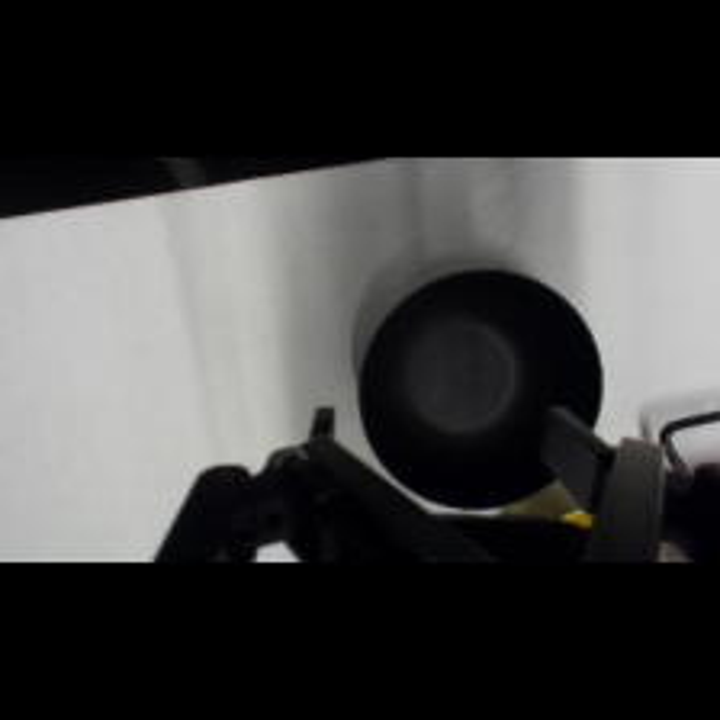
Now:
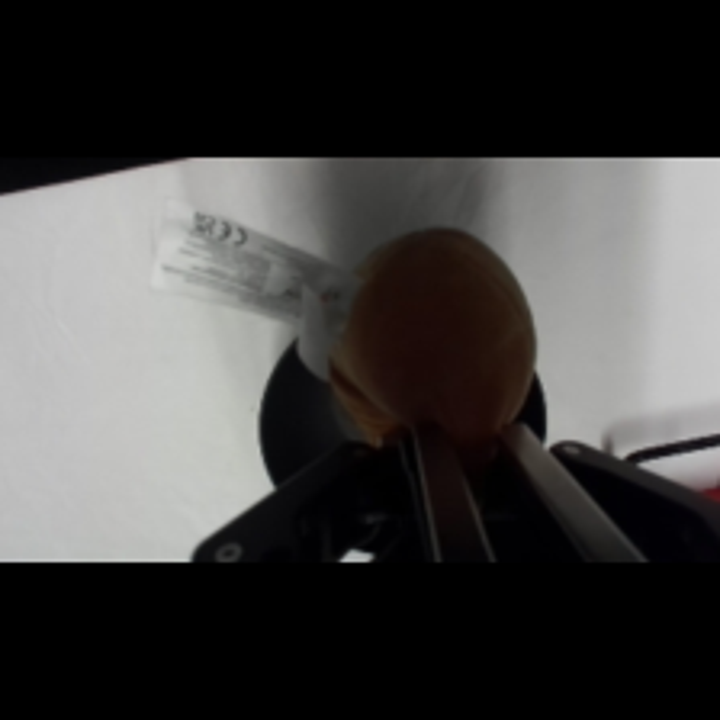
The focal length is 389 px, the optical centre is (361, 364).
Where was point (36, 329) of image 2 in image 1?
[147, 312]
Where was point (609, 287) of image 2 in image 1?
[634, 283]
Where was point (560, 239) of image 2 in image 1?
[594, 243]
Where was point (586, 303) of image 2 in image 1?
[617, 296]
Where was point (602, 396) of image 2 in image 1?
[635, 377]
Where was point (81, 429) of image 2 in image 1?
[174, 405]
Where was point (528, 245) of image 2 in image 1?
[568, 248]
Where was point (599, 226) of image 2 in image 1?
[624, 234]
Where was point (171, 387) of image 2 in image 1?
[261, 366]
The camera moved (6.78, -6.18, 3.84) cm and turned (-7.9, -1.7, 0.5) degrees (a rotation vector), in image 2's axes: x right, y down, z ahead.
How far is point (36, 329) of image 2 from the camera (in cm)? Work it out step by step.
Same point in image 1: (147, 312)
Lens distortion: small
Without the rotation = (147, 312) rotated by (7.9, 1.7, -0.5) degrees = (155, 259)
Parallax in x = 155 - 36 = 119 px
Pixels from centre = 155 - 361 = -206 px
Depth = (focal length * move right - pixels from centre * move ahead) / parallax = (389 * 6.78 - (-206) * 3.84) / 119 = (2637.42 - (-791.04)) / 119 = 3428.46 / 119 = 28.8 cm
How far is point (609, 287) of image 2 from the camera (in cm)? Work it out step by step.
Same point in image 1: (634, 283)
Lens distortion: small
Without the rotation = (634, 283) rotated by (7.9, 1.7, -0.5) degrees = (662, 220)
Parallax in y = 220 - 287 = -67 px
Pixels from centre = 220 - 364 = -144 px
Depth = (focal length * move down - pixels from centre * move ahead) / parallax = (389 * (-6.18) - (-144) * 3.84) / (-67) = (-2404.02 - (-552.96)) / (-67) = -1851.06 / (-67) = 27.6 cm
